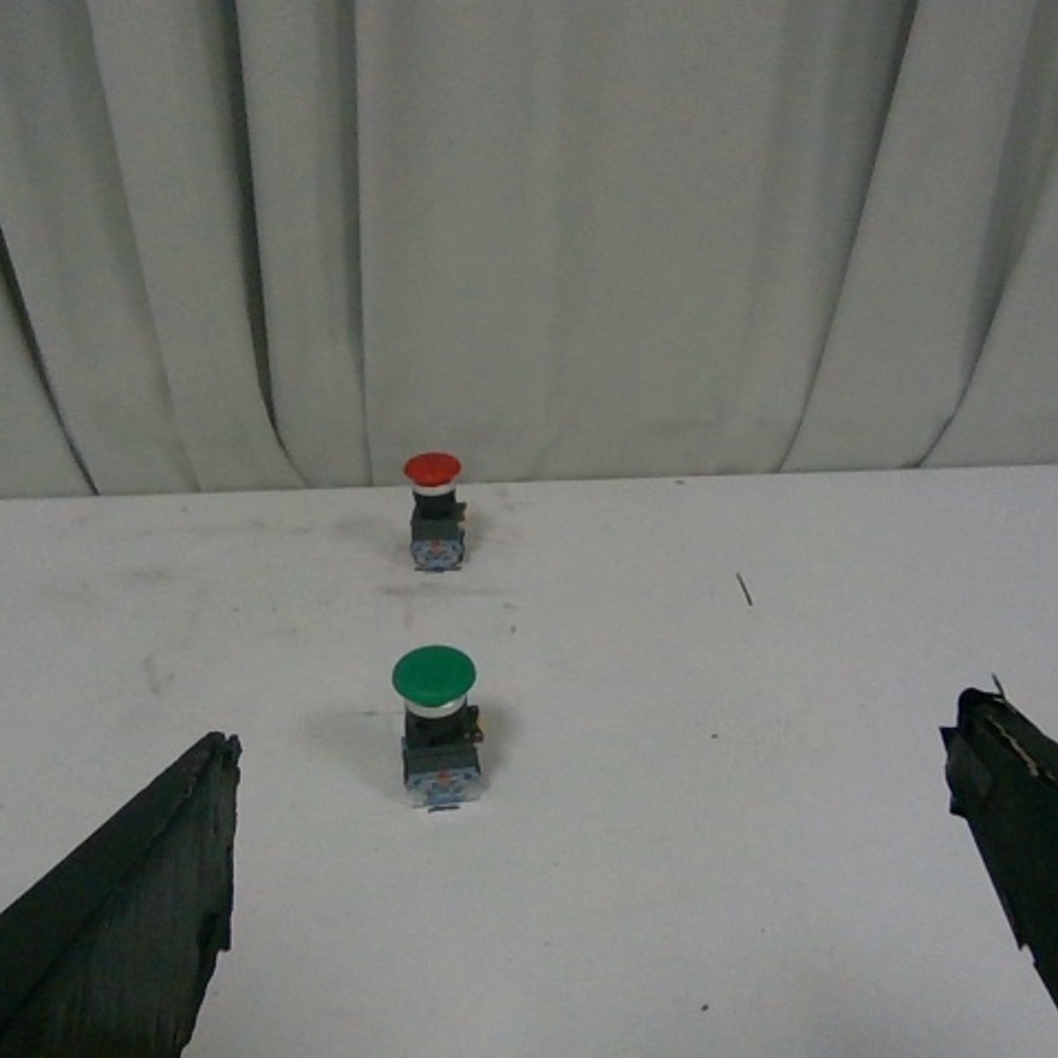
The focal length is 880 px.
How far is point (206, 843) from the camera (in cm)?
9.0
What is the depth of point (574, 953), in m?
0.363
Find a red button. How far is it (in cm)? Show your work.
Position in the image: (433, 468)
Edge pixels: (404, 469), (459, 469)
Size in pixels = 459 - 404 = 55 px
True size: about 3.7 cm
Distance from the camera = focal length * true size / size in pixels = 880 * 3.7 / 55 = 59.2 cm
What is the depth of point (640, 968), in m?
0.357
